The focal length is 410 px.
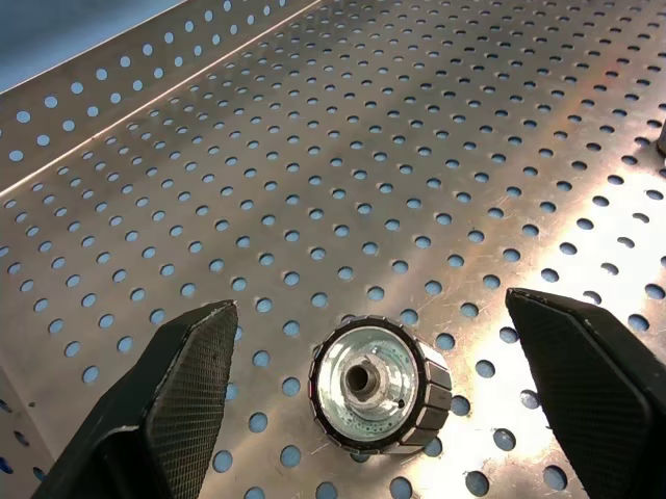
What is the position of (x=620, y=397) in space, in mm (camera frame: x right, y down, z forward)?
(44, 22, 63)

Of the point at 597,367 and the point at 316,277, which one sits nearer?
the point at 597,367

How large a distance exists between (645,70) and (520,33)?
0.073 metres

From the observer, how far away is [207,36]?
0.266 metres

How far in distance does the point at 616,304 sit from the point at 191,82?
0.263 m

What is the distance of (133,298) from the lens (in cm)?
17.9

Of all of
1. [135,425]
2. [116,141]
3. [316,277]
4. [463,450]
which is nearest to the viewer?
[135,425]

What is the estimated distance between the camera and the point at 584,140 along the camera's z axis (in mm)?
196

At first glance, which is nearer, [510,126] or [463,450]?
[463,450]

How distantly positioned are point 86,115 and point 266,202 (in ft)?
0.452

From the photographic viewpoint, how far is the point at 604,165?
0.186 meters

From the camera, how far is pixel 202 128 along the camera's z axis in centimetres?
23.7

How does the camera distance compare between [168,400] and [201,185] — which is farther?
[201,185]

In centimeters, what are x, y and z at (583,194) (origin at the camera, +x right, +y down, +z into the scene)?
(10.8, -2.5, 17.8)

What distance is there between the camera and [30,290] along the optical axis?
18.6cm

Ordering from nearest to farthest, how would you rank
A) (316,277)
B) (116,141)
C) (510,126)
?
(316,277) < (510,126) < (116,141)

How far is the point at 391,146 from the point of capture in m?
0.209

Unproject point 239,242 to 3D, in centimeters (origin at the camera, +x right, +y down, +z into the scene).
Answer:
(-4.3, -0.5, 18.8)

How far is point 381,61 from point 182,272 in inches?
6.87

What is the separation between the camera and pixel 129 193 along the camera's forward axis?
0.702 feet

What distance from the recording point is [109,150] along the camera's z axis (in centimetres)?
23.8

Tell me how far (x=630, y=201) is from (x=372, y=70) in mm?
156

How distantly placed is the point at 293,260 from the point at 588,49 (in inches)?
8.47
